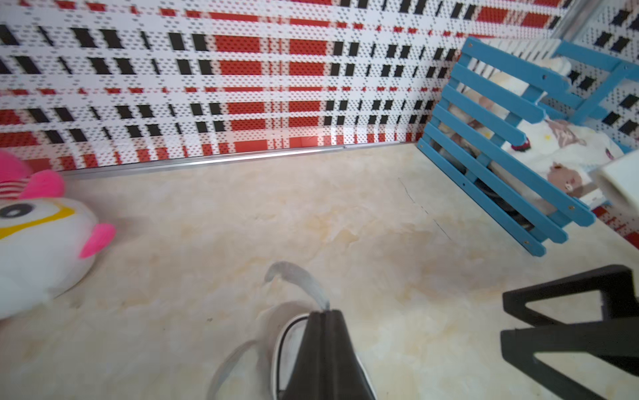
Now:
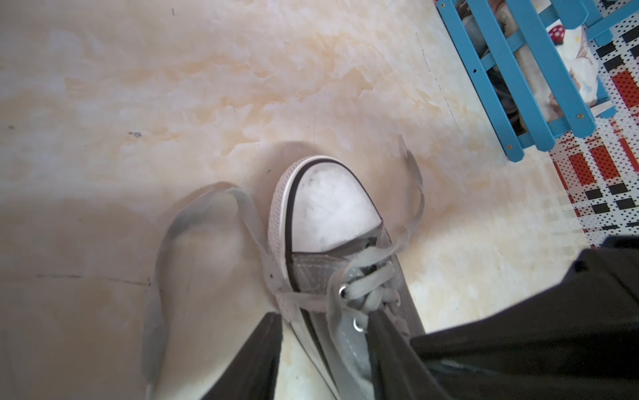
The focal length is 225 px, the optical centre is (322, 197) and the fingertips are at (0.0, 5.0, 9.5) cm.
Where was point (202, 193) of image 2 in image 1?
[238, 350]
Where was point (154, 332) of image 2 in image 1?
out of view
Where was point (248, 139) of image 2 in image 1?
[268, 305]
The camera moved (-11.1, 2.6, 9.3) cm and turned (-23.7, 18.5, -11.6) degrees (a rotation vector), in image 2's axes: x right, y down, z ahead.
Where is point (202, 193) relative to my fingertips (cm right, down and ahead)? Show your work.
Match in image 1: (238, 350)
Lens distortion: small
Without the rotation = (238, 350) rotated by (23.7, -18.5, 11.6) degrees = (142, 229)
Disparity in x = 142 - 202 = -60 px
Pixels from centre = 142 - 322 = -180 px
Depth = (focal length * move right - pixels from centre * move ahead) / disparity = (225 * (-11.1) - (-180) * 9.3) / (-60) = (-2497.5 - (-1674)) / (-60) = -823.5 / (-60) = 13.7 cm
Right of the camera = (x - centre x) * depth / focal length = (202 - 322) * 13.7 / 225 = -7.3 cm
Down from the camera = (y - centre y) * depth / focal length = (193 - 197) * 13.7 / 225 = -0.2 cm
From the fingertips = (right, down, depth) - fingertips = (-7.3, -0.2, 13.7) - (0.0, 5.0, 9.5) = (-7.3, -5.2, 4.2) cm
Would the fingertips close on that exact spot? no
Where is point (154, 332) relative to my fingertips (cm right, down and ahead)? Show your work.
Match in image 1: out of view, so can't triangulate
Depth: about 11.0 cm
Right of the camera: about -8.3 cm
Down from the camera: about 6.2 cm
From the fingertips = (right, down, depth) - fingertips = (-8.3, 6.2, 11.0) - (0.0, 5.0, 9.5) = (-8.3, 1.2, 1.5) cm
Would the fingertips close on that exact spot? no
